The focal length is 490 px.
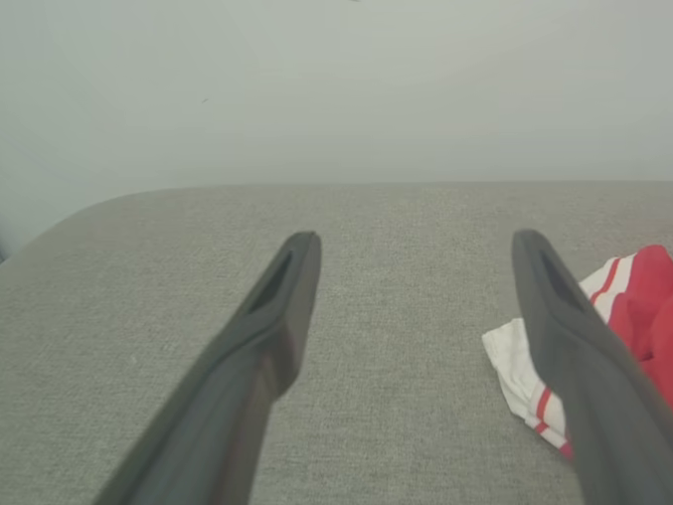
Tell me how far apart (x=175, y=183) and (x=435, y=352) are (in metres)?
0.573

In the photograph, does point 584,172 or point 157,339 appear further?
point 584,172

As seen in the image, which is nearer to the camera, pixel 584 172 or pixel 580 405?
pixel 580 405

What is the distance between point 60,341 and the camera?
34.6 cm

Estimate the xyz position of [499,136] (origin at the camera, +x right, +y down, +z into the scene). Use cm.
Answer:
(21.2, -15.2, 60.5)

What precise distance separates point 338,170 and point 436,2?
256 millimetres

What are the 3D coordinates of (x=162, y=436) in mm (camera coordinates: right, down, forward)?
(-22, 23, 68)

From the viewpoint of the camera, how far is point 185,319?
341 mm

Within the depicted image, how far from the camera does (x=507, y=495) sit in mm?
209

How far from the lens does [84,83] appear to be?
2.265 ft

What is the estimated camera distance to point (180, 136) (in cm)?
70.5

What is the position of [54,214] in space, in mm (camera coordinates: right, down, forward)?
(-428, -61, 827)

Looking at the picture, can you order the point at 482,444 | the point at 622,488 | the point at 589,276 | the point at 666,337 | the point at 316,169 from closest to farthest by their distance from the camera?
the point at 622,488 < the point at 666,337 < the point at 482,444 < the point at 589,276 < the point at 316,169

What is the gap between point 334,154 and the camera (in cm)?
67.0

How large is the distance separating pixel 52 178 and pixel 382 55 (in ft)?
1.733

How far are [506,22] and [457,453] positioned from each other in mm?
495

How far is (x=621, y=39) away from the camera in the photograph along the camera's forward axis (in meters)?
0.508

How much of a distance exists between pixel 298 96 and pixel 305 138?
5.7cm

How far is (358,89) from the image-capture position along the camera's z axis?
0.615 metres

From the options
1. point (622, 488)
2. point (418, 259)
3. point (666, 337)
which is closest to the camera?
point (622, 488)

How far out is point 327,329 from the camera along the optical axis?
309mm

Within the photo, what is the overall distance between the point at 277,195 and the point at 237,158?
0.239 m
